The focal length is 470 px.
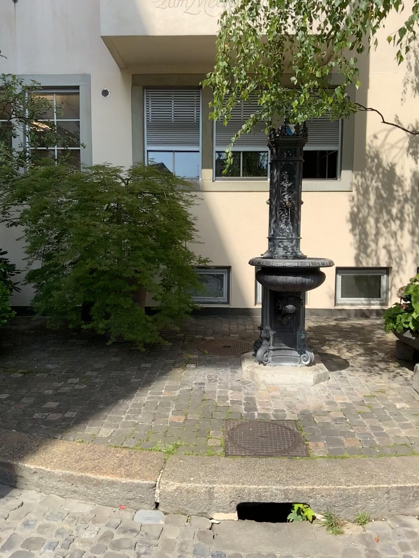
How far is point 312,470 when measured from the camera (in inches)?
98.3

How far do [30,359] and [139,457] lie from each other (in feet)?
7.09

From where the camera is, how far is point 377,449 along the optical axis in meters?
2.74

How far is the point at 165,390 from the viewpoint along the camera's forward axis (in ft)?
12.0

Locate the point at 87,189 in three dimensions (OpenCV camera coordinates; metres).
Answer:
(-1.15, -0.82, 4.36)

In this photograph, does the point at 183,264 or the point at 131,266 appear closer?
the point at 131,266

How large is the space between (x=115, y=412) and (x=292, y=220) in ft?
6.84

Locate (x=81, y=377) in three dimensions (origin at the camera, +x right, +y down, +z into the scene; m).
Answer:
(-1.09, 0.84, 3.90)

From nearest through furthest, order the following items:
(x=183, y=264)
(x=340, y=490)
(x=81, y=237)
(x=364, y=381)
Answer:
(x=340, y=490) → (x=364, y=381) → (x=81, y=237) → (x=183, y=264)

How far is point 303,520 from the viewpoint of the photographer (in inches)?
93.7

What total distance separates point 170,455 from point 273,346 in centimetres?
161

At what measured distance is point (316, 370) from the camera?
13.0 ft

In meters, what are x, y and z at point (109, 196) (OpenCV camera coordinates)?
(-0.95, -0.76, 4.38)

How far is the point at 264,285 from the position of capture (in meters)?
3.59

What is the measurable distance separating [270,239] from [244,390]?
127 cm

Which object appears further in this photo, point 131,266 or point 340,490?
point 131,266

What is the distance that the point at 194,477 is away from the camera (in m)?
2.47

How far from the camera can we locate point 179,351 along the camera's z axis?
4.73m

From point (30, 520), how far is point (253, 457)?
119 cm

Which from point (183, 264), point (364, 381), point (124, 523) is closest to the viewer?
point (124, 523)

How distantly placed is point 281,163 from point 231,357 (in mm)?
1889

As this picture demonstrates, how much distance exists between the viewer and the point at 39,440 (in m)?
2.83

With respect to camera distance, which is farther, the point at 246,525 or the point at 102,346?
the point at 102,346
